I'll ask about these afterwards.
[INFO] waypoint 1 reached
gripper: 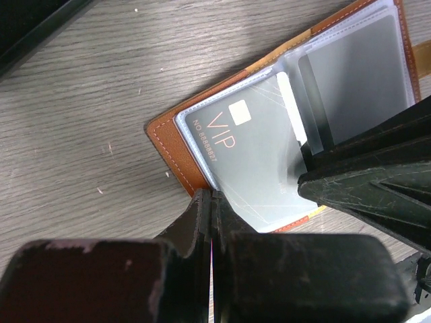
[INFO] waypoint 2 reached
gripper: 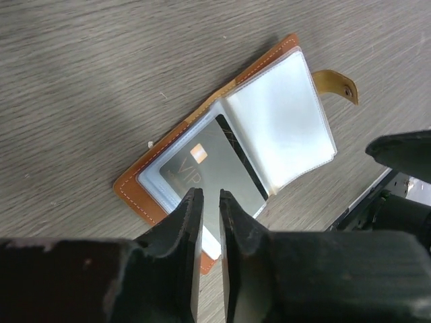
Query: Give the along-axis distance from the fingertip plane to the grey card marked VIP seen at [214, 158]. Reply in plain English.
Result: Approximately 29 millimeters.
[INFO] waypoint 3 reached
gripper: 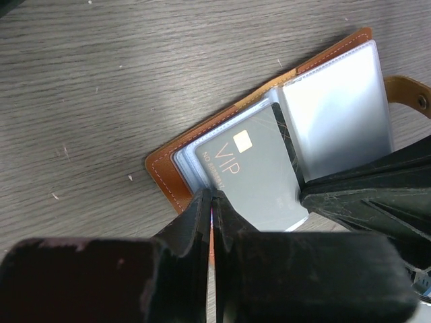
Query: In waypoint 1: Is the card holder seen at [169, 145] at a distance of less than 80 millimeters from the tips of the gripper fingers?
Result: Yes
